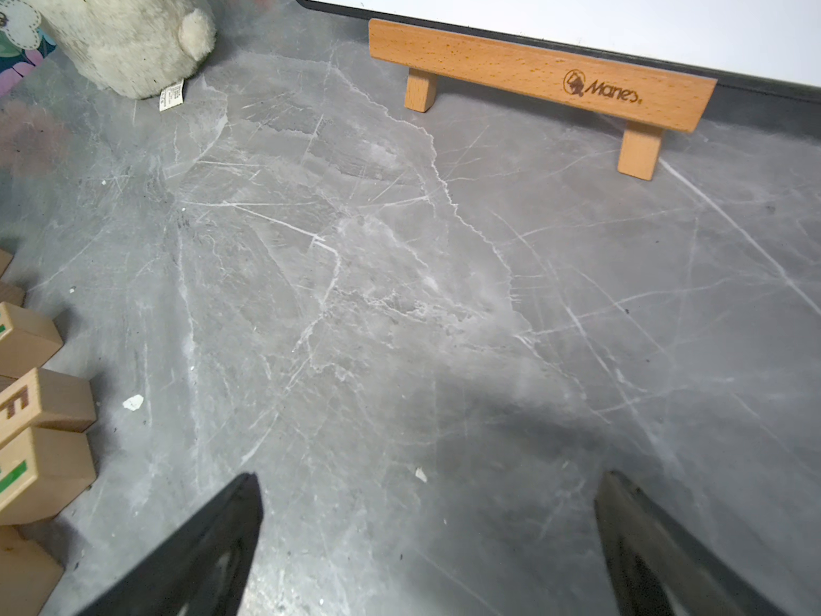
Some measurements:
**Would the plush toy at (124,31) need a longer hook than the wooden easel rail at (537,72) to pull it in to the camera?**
yes

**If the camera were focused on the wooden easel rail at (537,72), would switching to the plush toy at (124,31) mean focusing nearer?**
no

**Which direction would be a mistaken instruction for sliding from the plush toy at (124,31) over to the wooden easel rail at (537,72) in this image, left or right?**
left

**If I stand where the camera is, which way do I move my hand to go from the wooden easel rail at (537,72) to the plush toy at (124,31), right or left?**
left

